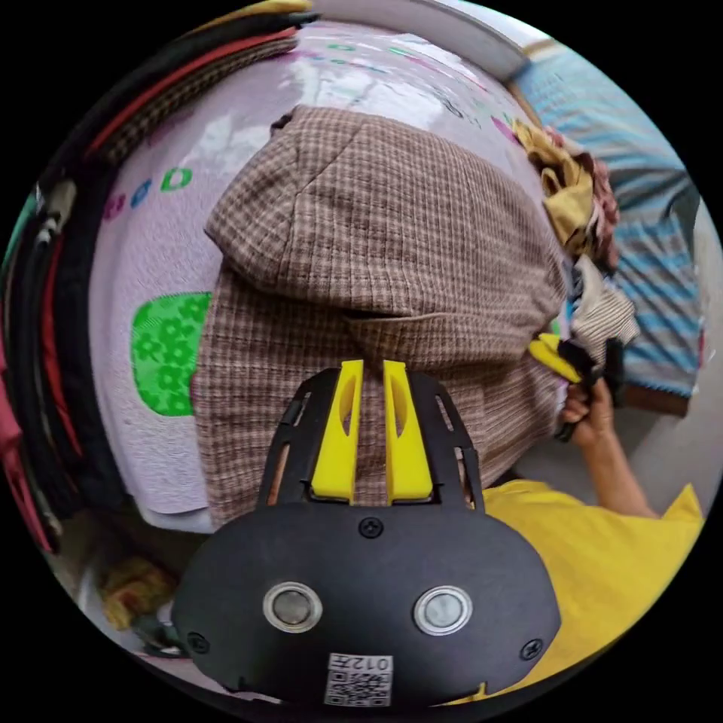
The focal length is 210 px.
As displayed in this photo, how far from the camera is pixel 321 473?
67 mm

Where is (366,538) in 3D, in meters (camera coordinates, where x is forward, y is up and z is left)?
(0.044, -0.044, 0.000)

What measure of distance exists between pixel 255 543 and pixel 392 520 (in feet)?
0.12

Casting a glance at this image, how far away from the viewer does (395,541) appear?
4.3 centimetres

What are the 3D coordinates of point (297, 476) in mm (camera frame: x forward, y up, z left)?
(64, -37, 24)

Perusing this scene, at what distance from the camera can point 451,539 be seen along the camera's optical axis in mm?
42

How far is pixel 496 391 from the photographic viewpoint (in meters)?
0.31

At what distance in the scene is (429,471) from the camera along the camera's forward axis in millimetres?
68

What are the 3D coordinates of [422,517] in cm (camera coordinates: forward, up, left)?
(4.8, -4.1, -1.5)

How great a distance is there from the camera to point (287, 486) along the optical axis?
0.06 metres

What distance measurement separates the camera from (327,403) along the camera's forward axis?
0.09m

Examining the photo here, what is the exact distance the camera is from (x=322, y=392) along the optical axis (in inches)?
3.86

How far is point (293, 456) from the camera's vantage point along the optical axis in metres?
0.07

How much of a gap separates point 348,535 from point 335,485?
0.065ft

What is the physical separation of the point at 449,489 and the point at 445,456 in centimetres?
1.3
